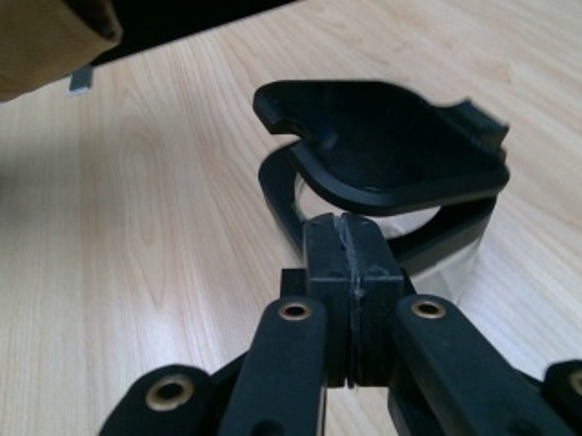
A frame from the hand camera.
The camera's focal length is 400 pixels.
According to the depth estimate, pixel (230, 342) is 20 cm from the camera.
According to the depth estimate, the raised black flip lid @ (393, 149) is 14 cm from the camera.
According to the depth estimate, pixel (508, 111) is 28 cm from the camera.
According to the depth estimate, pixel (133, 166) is 31 cm from the camera.
